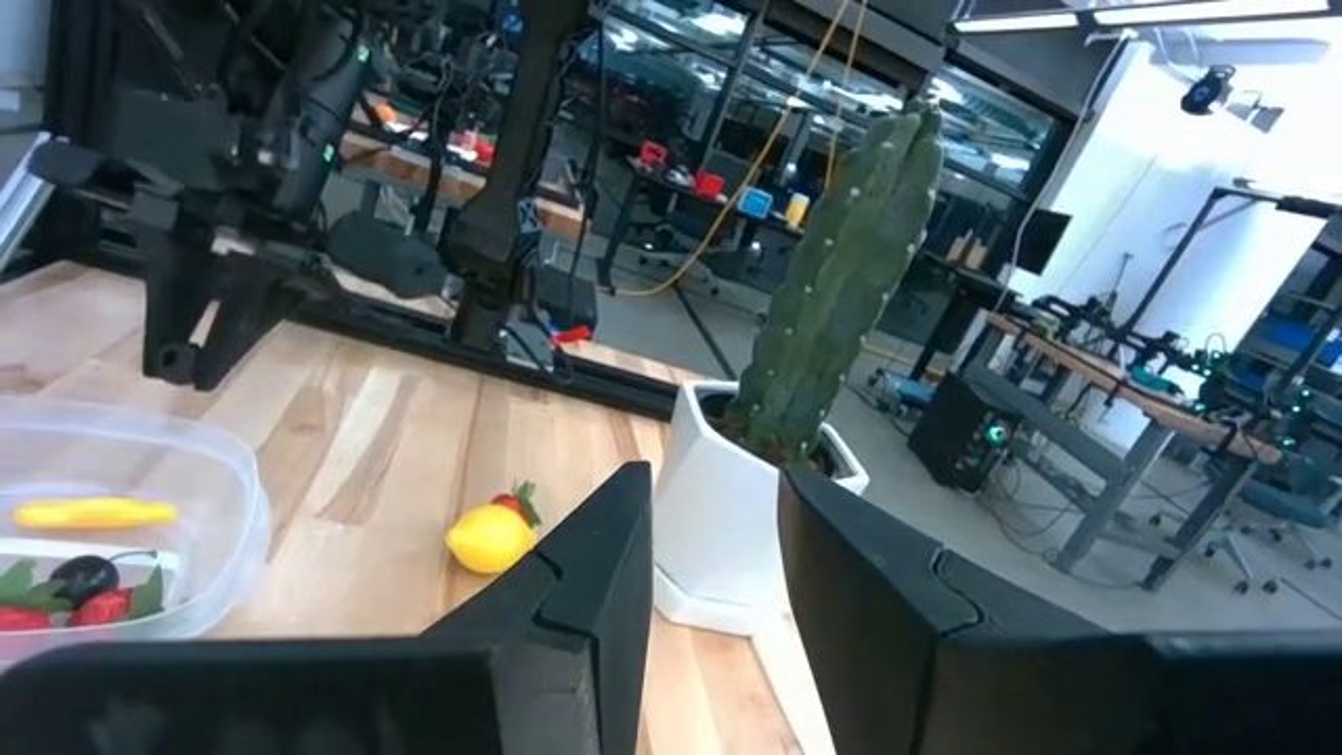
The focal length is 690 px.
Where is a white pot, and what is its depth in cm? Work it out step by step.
Position in the image: (720, 594)
Edges: (715, 382), (721, 629)
Size in pixels = √((721 - 715)² + (629 - 382)²) = 247 px
True size ≈ 17.5 cm
Depth = focal length · true size / size in pixels = 690 · 17.5 / 247 = 48.9 cm
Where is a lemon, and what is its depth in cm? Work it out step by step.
Position in the image: (491, 537)
Edges: (464, 565), (514, 514)
Size in pixels = √((514 - 464)² + (565 - 514)²) = 71 px
True size ≈ 4.3 cm
Depth = focal length · true size / size in pixels = 690 · 4.3 / 71 = 41.8 cm
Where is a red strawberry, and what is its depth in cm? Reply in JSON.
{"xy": [105, 609], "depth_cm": 29.3}
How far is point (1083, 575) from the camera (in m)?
3.067
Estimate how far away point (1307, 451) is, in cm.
355.3
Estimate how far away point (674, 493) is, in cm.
46.6
